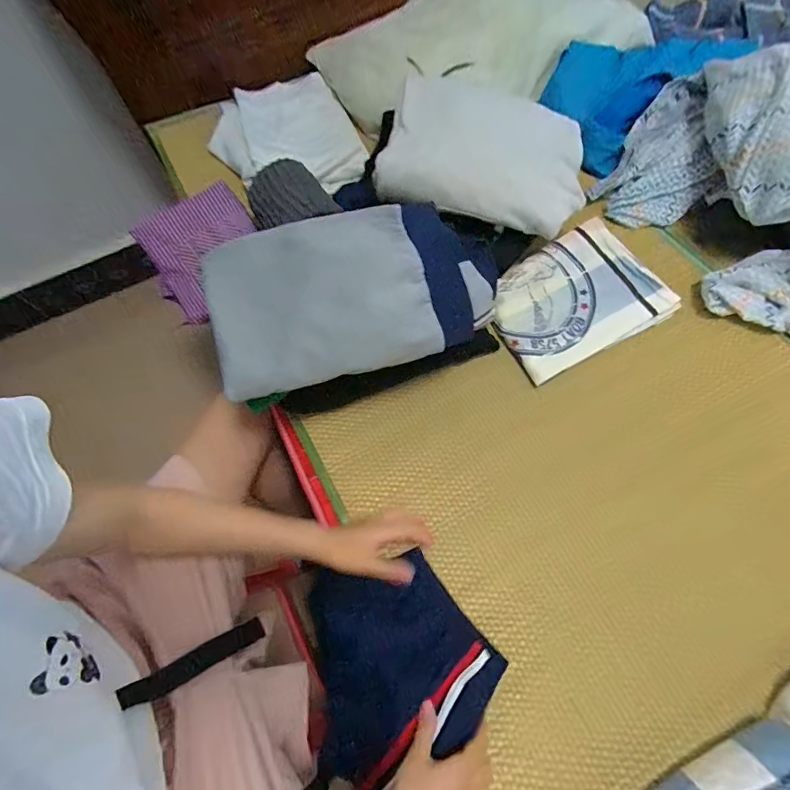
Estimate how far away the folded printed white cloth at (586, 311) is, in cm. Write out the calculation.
Endpoints: (504, 344), (642, 263)
Real size ~ 26.1 cm
Size in pixels = sqrt((642 - 504)**2 + (344 - 263)**2) = 160 px
Focal length ~ 430 px
Depth = focal length * real size / size in pixels = 430 * 26.1 / 160 = 70.1 cm
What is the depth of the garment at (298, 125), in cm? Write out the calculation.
Endpoints: (207, 147), (366, 147)
Real size ~ 31.5 cm
Size in pixels = 366 - 207 = 159 px
Depth = focal length * real size / size in pixels = 430 * 31.5 / 159 = 85.2 cm
